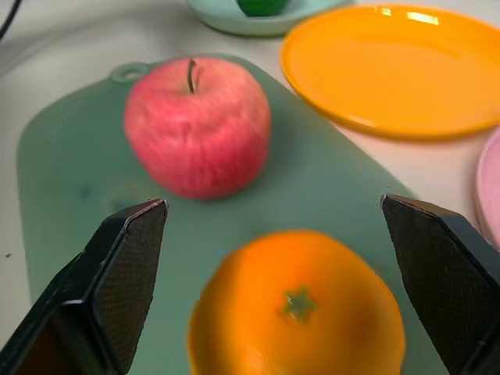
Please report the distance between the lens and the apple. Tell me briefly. Depth: 14.2cm.
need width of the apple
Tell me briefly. Looks like 7.3cm.
